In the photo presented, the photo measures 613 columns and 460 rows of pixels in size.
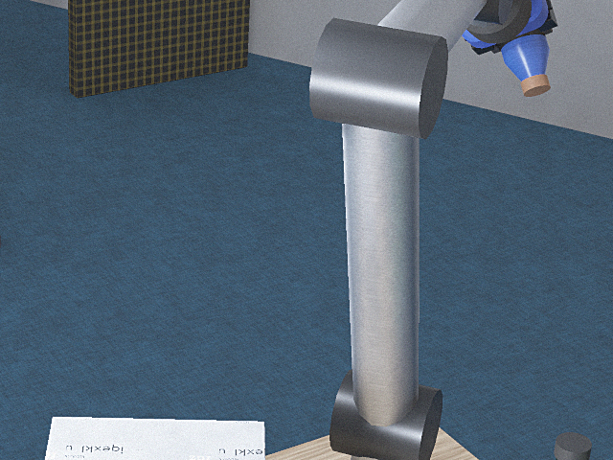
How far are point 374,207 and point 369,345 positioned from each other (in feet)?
0.54

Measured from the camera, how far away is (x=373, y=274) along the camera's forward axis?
133.3cm

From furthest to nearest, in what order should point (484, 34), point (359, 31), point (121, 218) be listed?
point (121, 218) → point (484, 34) → point (359, 31)

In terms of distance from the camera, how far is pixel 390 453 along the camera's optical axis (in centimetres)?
147.1

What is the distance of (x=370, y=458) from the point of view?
1.49 m

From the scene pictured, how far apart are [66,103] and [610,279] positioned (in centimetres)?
149.2

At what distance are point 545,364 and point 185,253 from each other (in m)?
0.81

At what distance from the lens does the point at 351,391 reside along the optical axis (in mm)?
1481

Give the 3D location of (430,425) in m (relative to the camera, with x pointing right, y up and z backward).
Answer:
(0.114, -0.180, -1.484)

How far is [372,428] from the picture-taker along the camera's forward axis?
1.47m

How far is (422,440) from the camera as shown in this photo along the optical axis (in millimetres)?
1464

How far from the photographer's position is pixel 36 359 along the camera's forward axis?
299.4cm

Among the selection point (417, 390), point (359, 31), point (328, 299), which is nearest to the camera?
point (359, 31)

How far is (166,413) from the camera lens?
9.380 ft

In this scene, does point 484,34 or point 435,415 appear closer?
point 435,415

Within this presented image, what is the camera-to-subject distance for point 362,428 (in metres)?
1.47

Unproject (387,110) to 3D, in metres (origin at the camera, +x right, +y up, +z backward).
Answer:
(0.060, 0.089, -1.196)

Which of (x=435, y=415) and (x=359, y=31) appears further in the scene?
(x=435, y=415)

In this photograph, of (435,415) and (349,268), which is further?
(435,415)

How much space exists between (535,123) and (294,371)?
4.581 feet

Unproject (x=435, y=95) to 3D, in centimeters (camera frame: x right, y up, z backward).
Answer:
(9.8, 10.3, -122.8)

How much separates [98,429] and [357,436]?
0.960 ft

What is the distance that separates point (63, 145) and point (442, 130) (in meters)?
0.95
